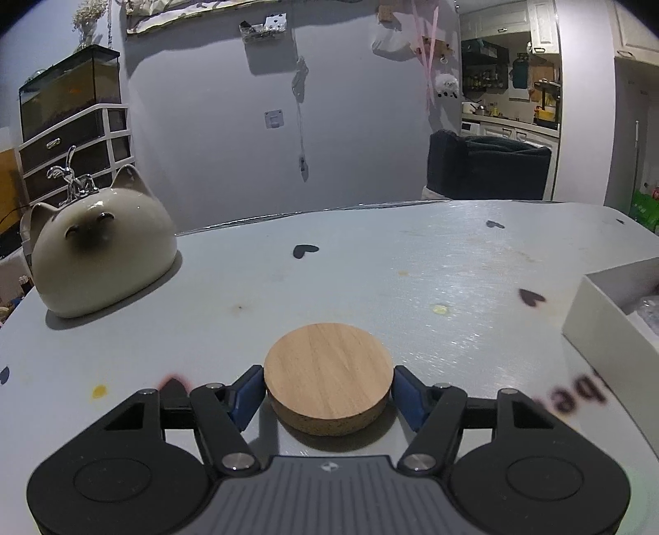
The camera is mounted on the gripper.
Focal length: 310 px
Q: Give me the depth of the spot at pixel 146,101.
A: Approximately 68.0cm
Q: What's the straight distance from the grey heart-printed table located at 370,267 over to the spot at pixel 551,167?
A: Approximately 205.6cm
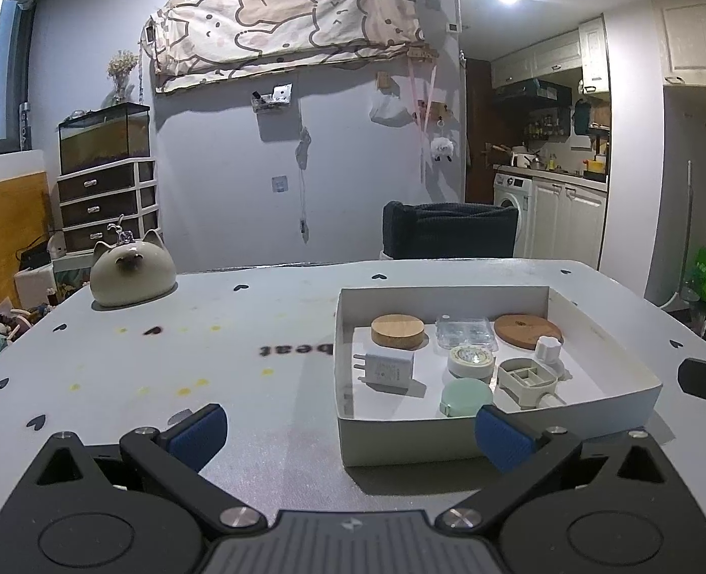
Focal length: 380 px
Q: Give me the depth of the dark chair located at 450,229.
A: Approximately 93.1cm
Q: What's the straight distance from the spot at pixel 592,283 over to the white knob located at 547,348?
A: Approximately 41.8cm
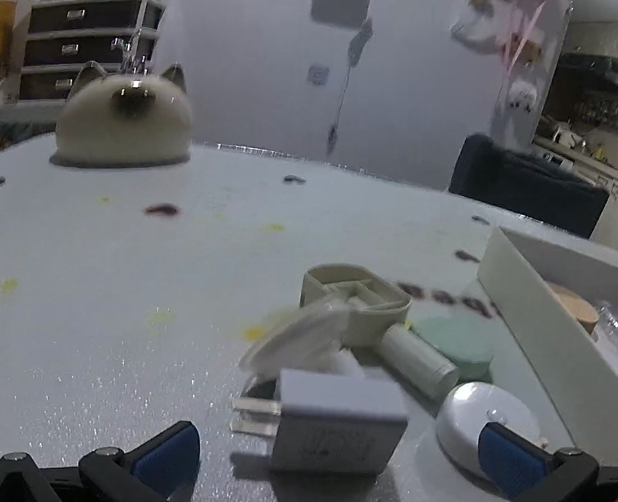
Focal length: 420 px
Q: Give me the depth of the mint green disc located at 457,341.
A: Approximately 22.7cm
Q: What's the straight distance from the mint green disc located at 457,341 over to the light grey plug adapter located at 338,427?
A: Approximately 11.9cm
